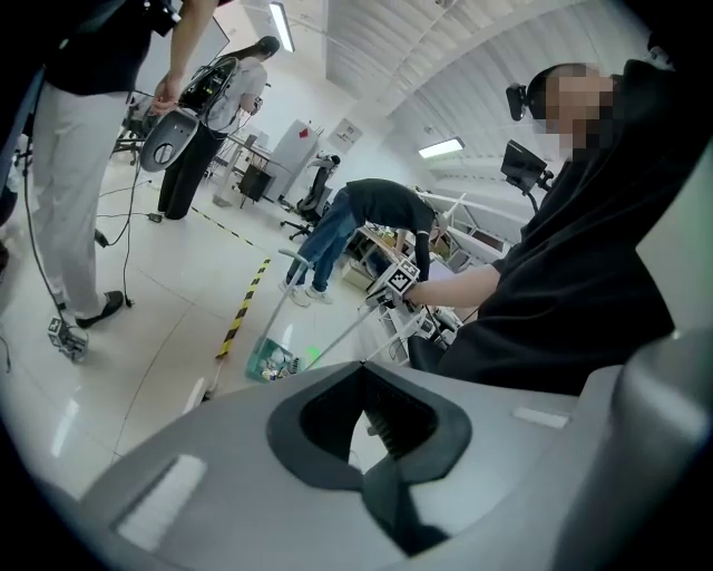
Of the two, the spot at pixel (335, 145) and the spot at pixel (409, 202), which one is farther back? The spot at pixel (335, 145)
From where the camera stands, is the spot at pixel (252, 312) or the spot at pixel (377, 136) closer? The spot at pixel (252, 312)
What is the depth value of the spot at pixel (206, 214)? [m] About 1.27 meters
what is distance of the spot at pixel (377, 155) to the camera
[m] About 2.98 meters
